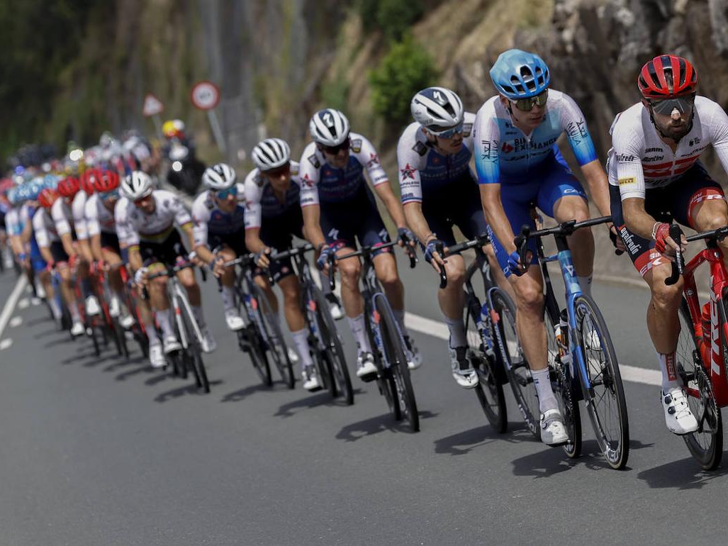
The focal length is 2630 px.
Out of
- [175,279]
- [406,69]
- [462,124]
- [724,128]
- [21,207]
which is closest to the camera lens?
[724,128]

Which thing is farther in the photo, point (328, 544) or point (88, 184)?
point (88, 184)

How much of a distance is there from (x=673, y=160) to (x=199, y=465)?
6894mm

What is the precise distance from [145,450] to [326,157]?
320 centimetres

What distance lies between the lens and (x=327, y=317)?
20.3 m

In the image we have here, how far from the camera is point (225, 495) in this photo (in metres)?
16.2

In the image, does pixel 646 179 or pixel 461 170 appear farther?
pixel 461 170

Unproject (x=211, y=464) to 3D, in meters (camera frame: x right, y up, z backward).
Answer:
(-1.06, -1.34, -18.36)

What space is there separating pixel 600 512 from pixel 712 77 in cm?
1748

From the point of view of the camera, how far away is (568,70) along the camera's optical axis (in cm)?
3519

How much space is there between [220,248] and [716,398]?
13.4 metres

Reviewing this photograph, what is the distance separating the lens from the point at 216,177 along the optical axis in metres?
23.4

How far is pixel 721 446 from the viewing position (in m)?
12.2

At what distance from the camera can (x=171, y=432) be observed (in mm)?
21717

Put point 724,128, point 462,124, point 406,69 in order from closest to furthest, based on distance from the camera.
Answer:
point 724,128
point 462,124
point 406,69

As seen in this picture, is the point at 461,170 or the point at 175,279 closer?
the point at 461,170

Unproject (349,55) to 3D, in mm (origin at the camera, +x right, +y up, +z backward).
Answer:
(-397, 6083, -73750)

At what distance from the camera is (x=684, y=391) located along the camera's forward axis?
12.4 meters

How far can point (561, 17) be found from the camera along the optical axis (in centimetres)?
3619

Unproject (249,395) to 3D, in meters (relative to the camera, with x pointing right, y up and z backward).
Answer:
(-1.04, -1.12, -24.11)

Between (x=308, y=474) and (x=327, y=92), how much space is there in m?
55.8

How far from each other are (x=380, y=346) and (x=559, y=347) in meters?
4.36

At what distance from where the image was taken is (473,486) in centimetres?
1423
